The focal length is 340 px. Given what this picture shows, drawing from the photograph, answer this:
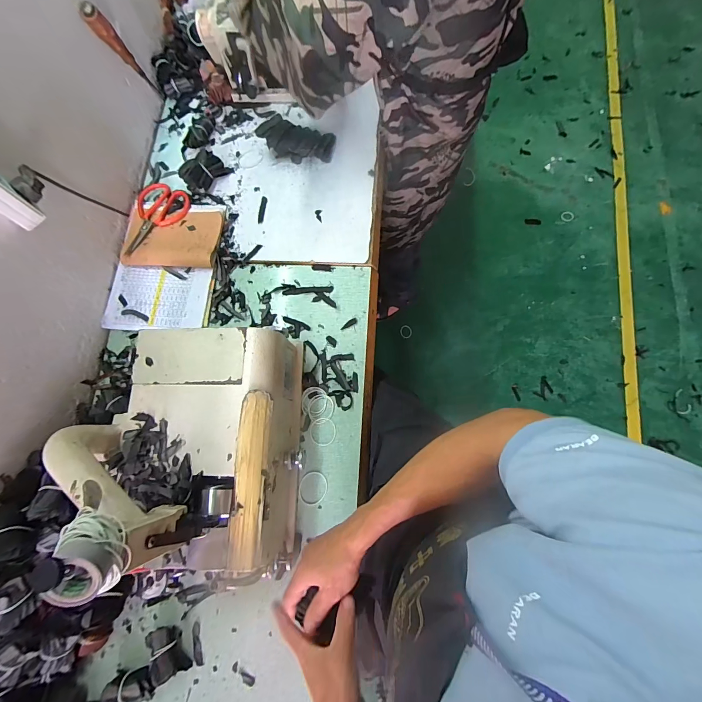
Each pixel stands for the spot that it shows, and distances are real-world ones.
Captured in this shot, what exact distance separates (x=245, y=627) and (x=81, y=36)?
109.8cm

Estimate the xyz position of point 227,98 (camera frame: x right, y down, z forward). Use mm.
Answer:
(-293, -600, 817)

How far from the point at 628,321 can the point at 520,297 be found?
1.423 ft

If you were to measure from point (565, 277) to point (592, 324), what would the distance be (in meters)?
0.224

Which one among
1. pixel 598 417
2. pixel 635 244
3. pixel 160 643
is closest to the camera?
pixel 160 643

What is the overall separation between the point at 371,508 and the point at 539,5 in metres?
2.570

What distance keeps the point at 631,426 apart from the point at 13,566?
1722mm

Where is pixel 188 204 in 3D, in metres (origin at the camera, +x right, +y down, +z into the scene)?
(-0.357, -0.322, 0.758)

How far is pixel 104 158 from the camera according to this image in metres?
0.703

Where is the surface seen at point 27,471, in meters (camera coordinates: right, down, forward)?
(-0.506, 0.189, 0.539)

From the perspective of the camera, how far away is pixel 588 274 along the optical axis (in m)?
1.446

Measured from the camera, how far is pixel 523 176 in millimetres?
1565

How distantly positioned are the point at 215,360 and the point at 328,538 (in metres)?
0.299

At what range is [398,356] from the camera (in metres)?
1.371

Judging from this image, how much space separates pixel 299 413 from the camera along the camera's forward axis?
62.9 centimetres

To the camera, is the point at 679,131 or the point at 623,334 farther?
the point at 679,131

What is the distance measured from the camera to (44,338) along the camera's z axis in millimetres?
594

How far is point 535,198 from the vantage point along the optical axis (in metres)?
1.541

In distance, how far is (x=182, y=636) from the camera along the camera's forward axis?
55.3 centimetres

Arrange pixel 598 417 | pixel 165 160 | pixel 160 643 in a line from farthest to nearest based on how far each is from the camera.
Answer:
pixel 598 417
pixel 165 160
pixel 160 643

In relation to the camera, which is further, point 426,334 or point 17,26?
point 426,334

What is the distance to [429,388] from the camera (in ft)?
4.435
